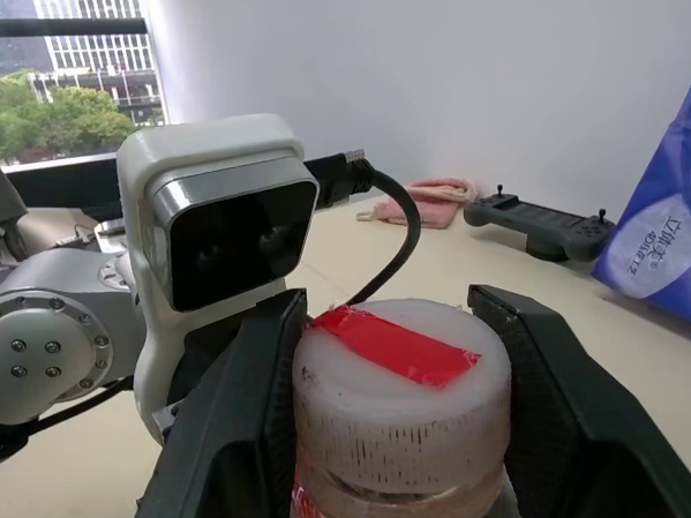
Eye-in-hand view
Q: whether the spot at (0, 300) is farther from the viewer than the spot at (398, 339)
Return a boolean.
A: true
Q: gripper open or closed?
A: partly open, closed around an object
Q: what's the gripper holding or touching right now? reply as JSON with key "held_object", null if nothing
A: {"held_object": "bottle"}
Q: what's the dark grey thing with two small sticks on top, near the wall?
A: a handheld controller
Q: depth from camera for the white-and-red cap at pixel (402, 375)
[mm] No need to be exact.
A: 74 millimetres from the camera.
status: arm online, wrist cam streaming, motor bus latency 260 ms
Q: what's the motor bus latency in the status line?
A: 260 ms
